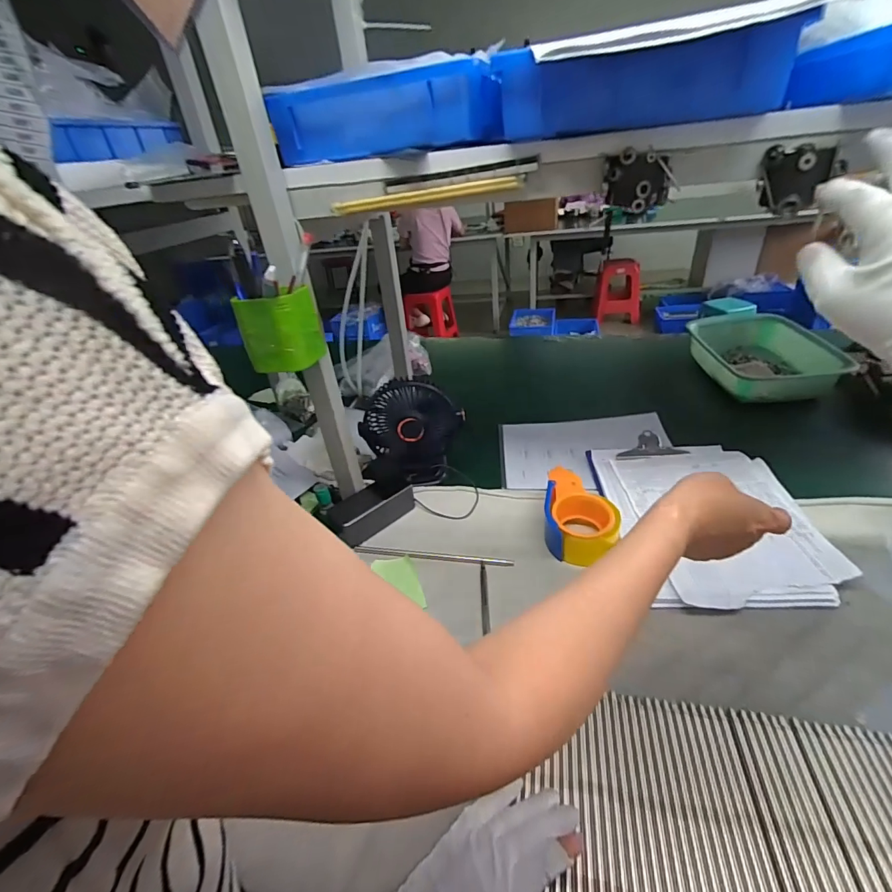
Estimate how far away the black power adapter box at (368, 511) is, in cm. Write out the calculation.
Edge pixels: (335, 535), (409, 485)
True span ≈ 13.5 cm
Span in pixels = √((409 − 335)² + (535 − 485)²) = 89 px
Focal length ≈ 440 px
Depth = focal length × true span ÷ span in pixels = 440 × 13.5 ÷ 89 = 66.7 cm
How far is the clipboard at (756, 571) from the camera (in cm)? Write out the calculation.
Edge pixels: (588, 453), (860, 573)
True span ≈ 41.9 cm
Span in pixels = √((860 − 588)² + (573 − 453)²) = 297 px
Depth = focal length × true span ÷ span in pixels = 440 × 41.9 ÷ 297 = 62.1 cm
